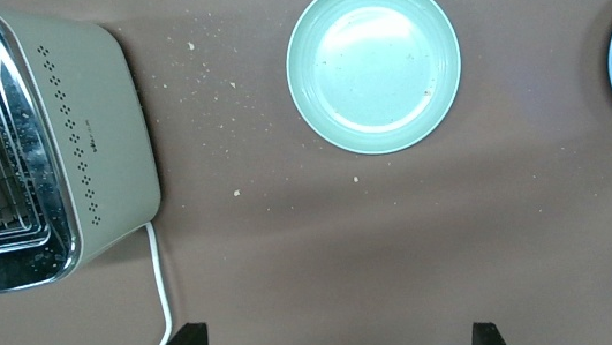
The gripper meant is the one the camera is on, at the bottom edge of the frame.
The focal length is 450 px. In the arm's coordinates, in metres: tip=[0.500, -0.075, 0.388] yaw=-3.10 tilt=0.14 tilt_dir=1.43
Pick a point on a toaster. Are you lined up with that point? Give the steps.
Toaster: at (68, 148)
Going straight down, the gripper lands at: (369, 142)
Error right in the picture: about -0.262 m
Error up in the picture: about 0.027 m
Picture right, in the arm's axes = (cos(yaw), sin(yaw)) = (cos(-3.10), sin(-3.10)) = (-0.999, -0.042)
Picture up, in the arm's axes = (-sin(yaw), cos(yaw)) = (0.042, -0.999)
Move = error right * picture right + error up * picture up = -0.262 * (-0.999, -0.042) + 0.027 * (0.042, -0.999) = (0.263, -0.016) m
Goal = tip + move = (0.500, -0.075) + (0.263, -0.016) = (0.763, -0.091) m
Distance to move = sqrt(0.263^2 + (-0.016)^2) = 0.263 m
Lined up (within 0.02 m)? 0.263 >= 0.02, so no
